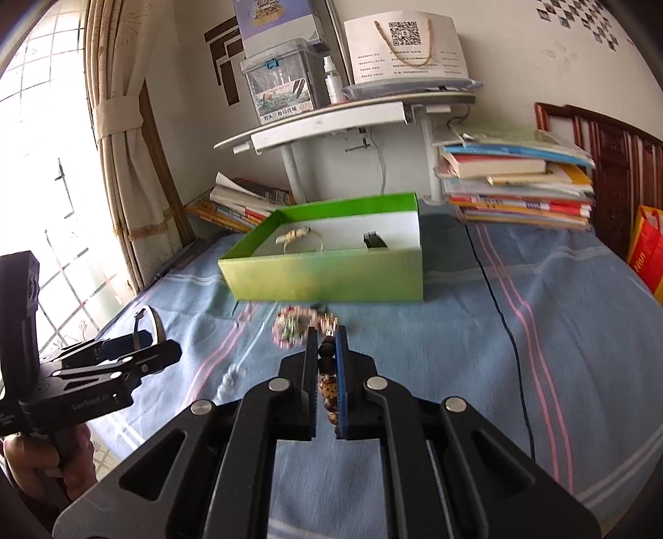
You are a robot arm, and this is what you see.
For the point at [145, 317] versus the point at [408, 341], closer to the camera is the point at [408, 341].
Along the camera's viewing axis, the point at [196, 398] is 23 centimetres out.
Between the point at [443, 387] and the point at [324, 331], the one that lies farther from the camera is the point at [324, 331].
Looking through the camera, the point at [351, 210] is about 46 centimetres away.
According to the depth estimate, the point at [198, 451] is 4 centimetres from the camera.
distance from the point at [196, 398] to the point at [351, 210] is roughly 39 centimetres
